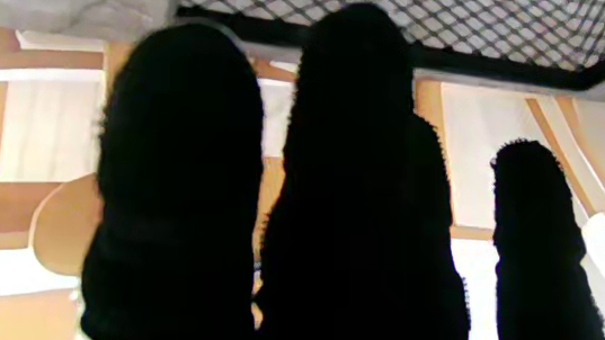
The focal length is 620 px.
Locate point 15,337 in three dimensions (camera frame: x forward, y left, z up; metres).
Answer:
(0.266, 0.105, -0.061)

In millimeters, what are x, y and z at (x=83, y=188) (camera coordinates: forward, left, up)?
(298, 93, -7)

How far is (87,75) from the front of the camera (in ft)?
1.078

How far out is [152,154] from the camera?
71mm

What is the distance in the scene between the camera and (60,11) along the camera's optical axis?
31.0 centimetres

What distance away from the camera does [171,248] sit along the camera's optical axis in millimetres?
73

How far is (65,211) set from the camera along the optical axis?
292 millimetres

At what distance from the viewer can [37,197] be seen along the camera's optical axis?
0.962 feet

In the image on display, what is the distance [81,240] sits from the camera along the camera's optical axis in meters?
0.287

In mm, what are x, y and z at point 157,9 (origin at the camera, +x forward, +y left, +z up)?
(305, 67, 77)

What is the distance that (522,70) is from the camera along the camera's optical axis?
5.54 inches

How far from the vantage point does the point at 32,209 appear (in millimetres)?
290
